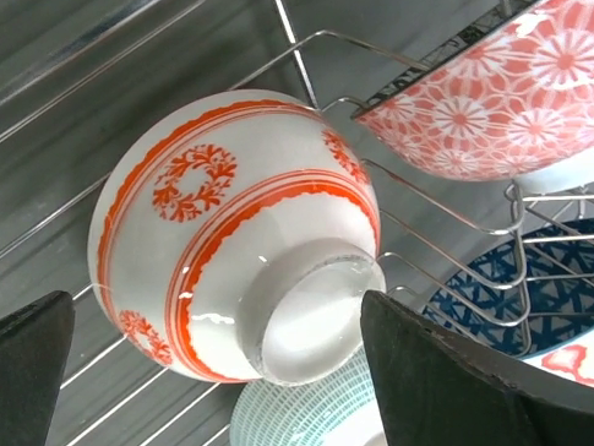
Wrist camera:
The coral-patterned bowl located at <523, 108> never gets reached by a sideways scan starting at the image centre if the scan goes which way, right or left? left
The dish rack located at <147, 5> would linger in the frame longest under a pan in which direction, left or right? left
